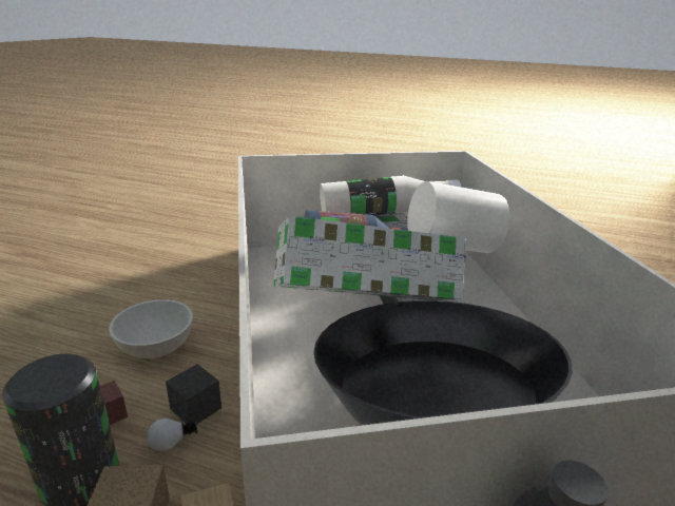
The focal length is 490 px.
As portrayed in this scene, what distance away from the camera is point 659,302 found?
0.468 m

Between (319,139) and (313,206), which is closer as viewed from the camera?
(313,206)

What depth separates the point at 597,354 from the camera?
557mm

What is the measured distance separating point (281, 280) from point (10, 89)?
2485 mm

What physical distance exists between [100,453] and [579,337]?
0.526 metres

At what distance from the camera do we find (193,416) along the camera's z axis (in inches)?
19.71

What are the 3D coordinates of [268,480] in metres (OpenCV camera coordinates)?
(-0.041, 0.135, 0.290)

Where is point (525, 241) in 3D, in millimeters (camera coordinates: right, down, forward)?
(266, -16, 689)

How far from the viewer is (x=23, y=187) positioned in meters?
1.126

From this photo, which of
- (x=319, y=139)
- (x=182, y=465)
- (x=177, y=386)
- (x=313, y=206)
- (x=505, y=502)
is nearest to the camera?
(x=505, y=502)

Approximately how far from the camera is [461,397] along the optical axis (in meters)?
0.461

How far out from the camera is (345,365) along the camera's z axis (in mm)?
518

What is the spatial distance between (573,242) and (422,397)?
0.924ft

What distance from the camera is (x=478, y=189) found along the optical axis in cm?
82.2

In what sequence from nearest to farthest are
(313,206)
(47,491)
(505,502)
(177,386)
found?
(505,502)
(47,491)
(177,386)
(313,206)

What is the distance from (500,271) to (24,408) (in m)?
0.638

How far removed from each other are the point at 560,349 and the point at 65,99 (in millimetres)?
2278

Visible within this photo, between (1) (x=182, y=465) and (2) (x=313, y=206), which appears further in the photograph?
(2) (x=313, y=206)

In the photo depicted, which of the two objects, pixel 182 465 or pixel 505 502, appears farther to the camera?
pixel 182 465

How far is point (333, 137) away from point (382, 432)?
1432 mm

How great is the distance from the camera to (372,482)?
308mm

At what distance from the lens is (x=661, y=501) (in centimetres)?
38.0

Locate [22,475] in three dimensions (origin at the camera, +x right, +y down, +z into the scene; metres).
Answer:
(-0.289, 0.205, 0.448)
